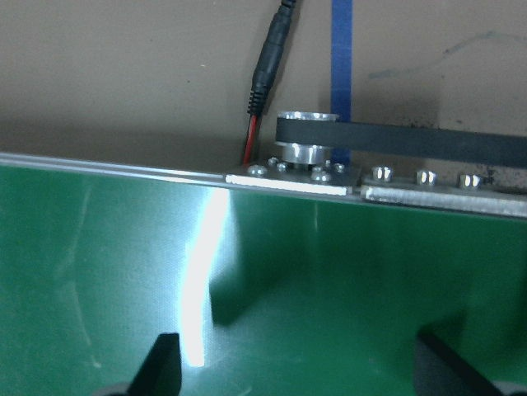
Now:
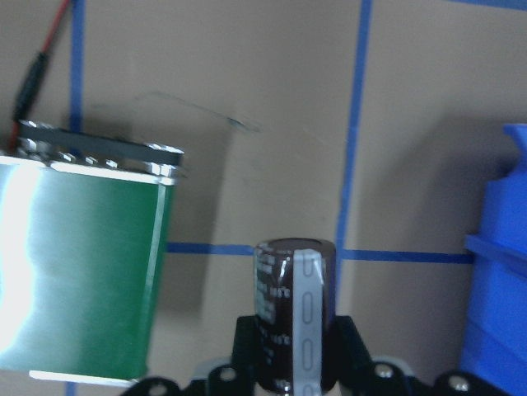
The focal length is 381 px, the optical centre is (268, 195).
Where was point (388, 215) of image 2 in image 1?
out of view
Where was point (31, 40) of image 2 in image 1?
out of view
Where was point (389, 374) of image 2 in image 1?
on the gripper
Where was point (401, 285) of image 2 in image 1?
out of view
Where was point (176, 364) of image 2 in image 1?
out of view
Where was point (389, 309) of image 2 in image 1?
out of view
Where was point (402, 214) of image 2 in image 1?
out of view
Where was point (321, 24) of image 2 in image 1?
out of view
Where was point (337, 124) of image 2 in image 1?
out of view
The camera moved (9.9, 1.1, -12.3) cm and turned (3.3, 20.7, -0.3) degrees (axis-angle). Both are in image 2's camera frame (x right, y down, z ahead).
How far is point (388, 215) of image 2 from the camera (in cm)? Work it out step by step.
Match in image 1: out of view, so can't triangulate
Depth ≈ 36.0 cm
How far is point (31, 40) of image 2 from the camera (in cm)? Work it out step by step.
Match in image 1: out of view, so can't triangulate
Depth ≈ 30.5 cm
